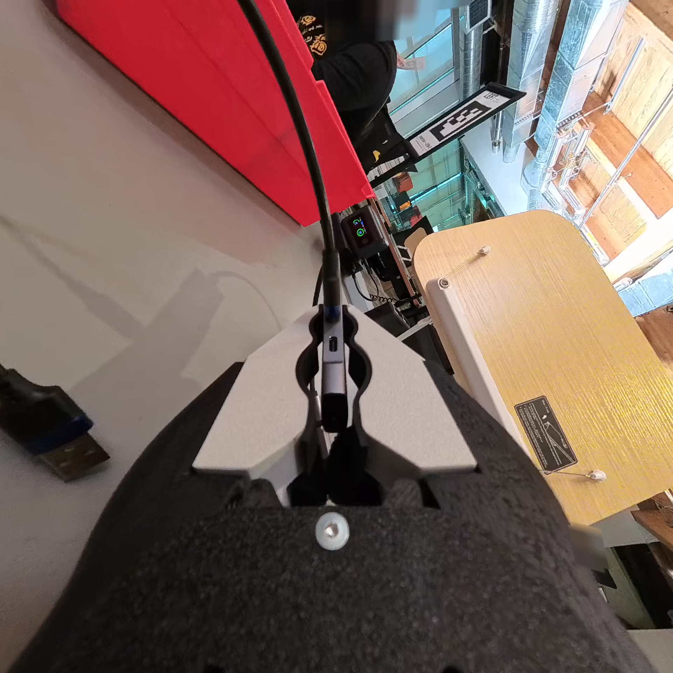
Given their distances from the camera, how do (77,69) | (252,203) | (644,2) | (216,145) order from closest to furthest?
(77,69), (216,145), (252,203), (644,2)

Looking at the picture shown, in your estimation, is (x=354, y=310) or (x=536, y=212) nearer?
(x=354, y=310)

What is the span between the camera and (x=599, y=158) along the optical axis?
3.436 m

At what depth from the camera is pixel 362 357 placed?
98 mm

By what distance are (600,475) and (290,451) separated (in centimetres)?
35.5

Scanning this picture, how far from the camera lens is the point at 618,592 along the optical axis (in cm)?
490.8

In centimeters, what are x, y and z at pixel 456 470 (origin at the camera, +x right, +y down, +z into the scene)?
(2.7, 3.0, 6.3)

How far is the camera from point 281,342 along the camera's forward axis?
10.4 cm

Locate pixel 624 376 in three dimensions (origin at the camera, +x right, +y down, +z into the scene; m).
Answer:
(0.322, 0.045, 0.316)

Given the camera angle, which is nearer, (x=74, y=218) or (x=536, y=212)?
(x=74, y=218)

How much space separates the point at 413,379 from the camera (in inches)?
3.46

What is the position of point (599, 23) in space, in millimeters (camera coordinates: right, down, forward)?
(2240, -2668, 2408)

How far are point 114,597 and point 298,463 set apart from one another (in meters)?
0.038

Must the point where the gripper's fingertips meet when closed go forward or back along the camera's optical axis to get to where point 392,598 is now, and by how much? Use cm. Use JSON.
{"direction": "back", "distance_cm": 11.0}

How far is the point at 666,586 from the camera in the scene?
4.678m

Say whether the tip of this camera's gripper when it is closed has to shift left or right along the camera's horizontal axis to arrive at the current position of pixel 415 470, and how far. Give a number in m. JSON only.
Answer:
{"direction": "right", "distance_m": 0.019}

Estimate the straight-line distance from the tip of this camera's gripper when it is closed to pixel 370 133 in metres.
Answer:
1.459

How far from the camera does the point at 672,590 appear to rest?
4.623 meters

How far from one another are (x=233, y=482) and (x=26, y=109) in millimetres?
179

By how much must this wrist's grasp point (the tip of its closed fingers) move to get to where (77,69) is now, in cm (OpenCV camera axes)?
(-14.0, -13.0, 0.1)

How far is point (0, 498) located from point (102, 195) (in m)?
0.130

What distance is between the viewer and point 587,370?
31.5 centimetres

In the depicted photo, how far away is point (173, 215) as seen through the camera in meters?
0.175

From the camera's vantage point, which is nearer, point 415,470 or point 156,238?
point 415,470

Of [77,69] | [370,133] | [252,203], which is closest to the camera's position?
[77,69]

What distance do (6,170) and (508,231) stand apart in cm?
43.6

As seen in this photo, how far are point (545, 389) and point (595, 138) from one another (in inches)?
193.11
